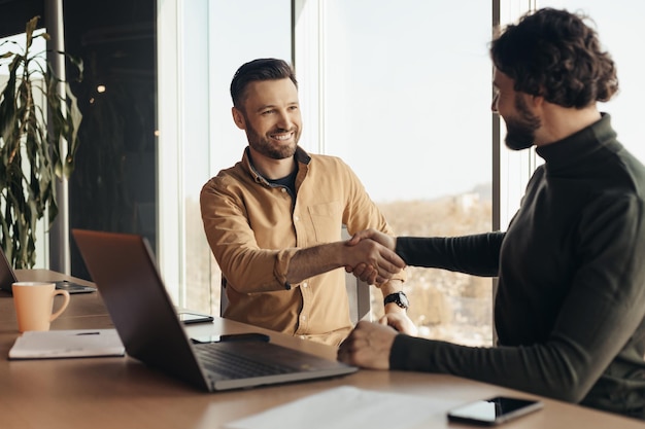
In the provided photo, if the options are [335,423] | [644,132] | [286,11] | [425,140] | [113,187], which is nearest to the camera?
[335,423]

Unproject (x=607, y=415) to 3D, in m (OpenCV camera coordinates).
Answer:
(0.41, 0.29, 1.15)

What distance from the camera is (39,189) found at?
507 cm

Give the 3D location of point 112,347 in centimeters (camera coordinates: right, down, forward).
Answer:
(-43, 27, 166)

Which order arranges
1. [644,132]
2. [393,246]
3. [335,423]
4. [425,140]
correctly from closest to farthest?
[335,423]
[393,246]
[644,132]
[425,140]

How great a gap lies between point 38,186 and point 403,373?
13.6 ft

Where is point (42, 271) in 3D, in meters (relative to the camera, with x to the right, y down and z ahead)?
(-1.27, 0.26, 3.64)

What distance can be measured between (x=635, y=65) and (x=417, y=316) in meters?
1.53

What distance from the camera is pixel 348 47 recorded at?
4.16 metres

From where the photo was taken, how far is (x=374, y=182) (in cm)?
393

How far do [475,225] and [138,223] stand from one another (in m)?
2.76

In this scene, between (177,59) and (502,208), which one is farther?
(177,59)

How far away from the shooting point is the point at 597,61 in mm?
1790

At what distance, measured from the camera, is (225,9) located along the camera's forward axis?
16.0 ft

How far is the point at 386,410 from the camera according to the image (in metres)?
1.15

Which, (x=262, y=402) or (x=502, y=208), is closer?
(x=262, y=402)

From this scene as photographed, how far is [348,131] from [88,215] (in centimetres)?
229

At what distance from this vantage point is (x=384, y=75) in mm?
3846

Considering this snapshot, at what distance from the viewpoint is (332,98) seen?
4.44 meters

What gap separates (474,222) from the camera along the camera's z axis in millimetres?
3426

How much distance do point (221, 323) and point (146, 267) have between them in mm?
840

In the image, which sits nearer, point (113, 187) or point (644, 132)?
point (644, 132)

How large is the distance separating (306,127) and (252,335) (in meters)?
2.93
